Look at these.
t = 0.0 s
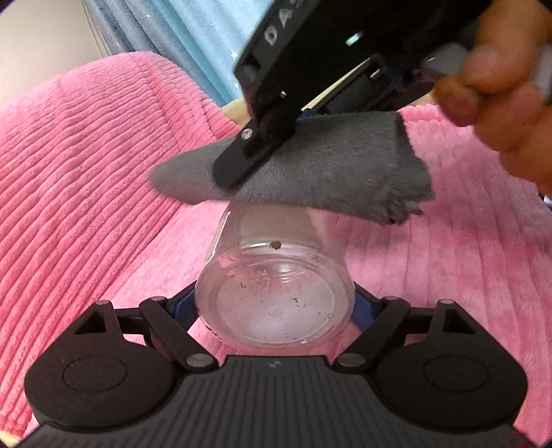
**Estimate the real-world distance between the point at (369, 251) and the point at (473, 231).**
They're about 9.0 cm apart.

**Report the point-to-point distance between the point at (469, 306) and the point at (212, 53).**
It comes to 76.2 cm.

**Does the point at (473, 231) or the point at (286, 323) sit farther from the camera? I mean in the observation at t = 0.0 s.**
The point at (473, 231) is more distant.

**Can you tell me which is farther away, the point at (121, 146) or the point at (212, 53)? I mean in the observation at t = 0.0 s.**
Looks like the point at (212, 53).

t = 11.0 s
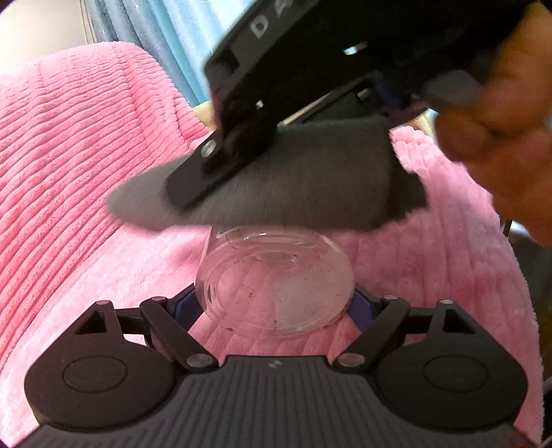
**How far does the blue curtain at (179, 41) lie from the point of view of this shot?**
Maybe 52.3 cm.

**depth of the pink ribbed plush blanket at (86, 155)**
Roughly 36.3 cm.

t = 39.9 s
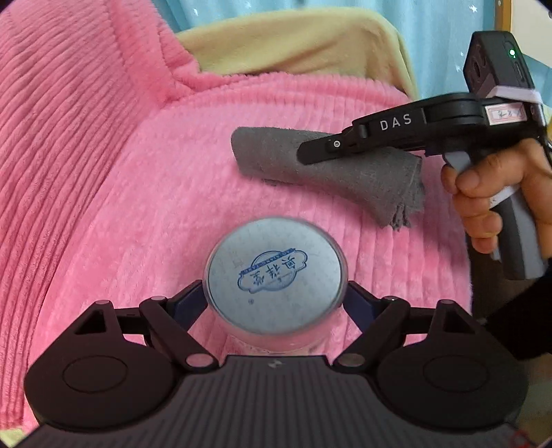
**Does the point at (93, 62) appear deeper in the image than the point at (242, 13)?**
No

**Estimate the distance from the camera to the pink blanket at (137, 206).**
About 33.9 cm.

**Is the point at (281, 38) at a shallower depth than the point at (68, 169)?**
No

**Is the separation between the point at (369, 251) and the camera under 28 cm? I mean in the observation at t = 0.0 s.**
Yes

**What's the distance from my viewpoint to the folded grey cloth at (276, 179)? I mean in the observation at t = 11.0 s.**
Somewhere near 10.9 cm.

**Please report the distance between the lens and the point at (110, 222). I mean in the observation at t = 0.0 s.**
Looks like 37.6 cm.

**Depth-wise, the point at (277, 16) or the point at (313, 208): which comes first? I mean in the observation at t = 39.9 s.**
That would be the point at (313, 208).

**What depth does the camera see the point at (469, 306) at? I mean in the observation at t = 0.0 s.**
I'd say 12.3 cm.

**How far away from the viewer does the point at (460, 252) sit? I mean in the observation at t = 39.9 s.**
The camera is 23.5 cm from the point at (460, 252).

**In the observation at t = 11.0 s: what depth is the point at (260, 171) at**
Its depth is about 11.1 cm.

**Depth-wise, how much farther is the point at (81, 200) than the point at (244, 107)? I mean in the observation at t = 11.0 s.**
27.2 cm behind.

